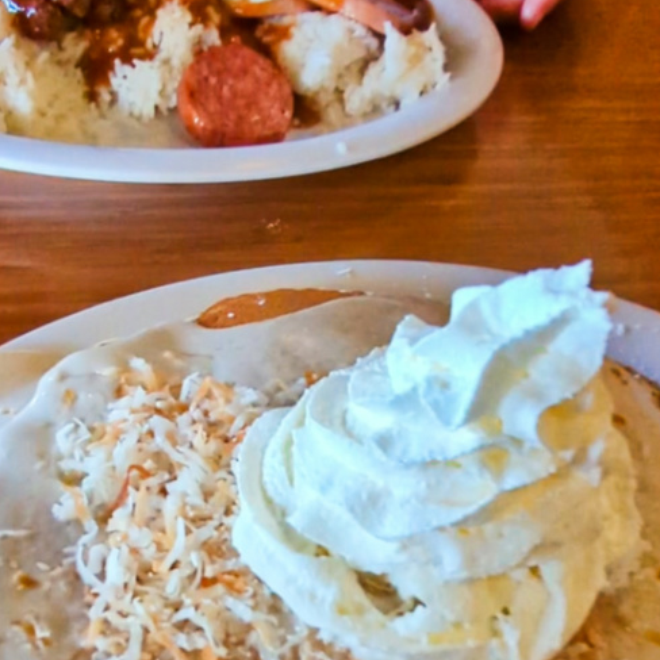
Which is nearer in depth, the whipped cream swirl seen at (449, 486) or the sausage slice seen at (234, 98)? The whipped cream swirl.
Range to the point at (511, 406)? 347 mm.
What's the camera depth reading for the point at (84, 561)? 373 mm.
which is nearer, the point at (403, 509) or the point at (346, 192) The point at (403, 509).
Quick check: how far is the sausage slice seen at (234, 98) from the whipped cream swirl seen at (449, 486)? 239 mm.
